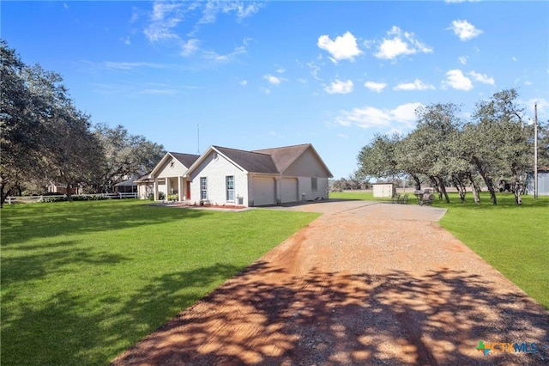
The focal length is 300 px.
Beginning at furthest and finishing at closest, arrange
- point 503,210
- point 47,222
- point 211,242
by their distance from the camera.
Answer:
1. point 503,210
2. point 47,222
3. point 211,242

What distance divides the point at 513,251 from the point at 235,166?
18.4m

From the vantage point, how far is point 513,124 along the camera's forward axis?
2517 cm

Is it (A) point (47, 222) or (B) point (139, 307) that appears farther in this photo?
(A) point (47, 222)

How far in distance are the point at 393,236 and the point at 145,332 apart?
8.94 metres

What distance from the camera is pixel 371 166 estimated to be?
1261 inches

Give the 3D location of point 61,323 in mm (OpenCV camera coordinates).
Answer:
(-3224, 2121, 4547)

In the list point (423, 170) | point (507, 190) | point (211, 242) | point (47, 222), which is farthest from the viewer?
point (507, 190)

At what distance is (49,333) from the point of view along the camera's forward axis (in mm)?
4254

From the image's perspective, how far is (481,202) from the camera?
29.0 m

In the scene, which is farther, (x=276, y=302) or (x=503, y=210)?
(x=503, y=210)

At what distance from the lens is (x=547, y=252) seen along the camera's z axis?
329 inches

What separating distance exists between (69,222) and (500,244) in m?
19.1

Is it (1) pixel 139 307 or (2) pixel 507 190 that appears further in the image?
(2) pixel 507 190

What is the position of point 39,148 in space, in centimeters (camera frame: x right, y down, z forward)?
(-1529, -226, 1952)

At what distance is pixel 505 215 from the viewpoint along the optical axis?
57.0 ft

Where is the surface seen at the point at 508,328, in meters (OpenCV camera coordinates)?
(3.26, 2.03, 4.20)

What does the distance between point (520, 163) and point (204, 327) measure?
3006 centimetres

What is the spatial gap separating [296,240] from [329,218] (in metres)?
5.89

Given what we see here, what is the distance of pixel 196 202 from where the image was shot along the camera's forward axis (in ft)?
86.0

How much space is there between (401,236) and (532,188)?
162ft

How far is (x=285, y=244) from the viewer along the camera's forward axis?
9.93 metres

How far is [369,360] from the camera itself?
11.5 ft
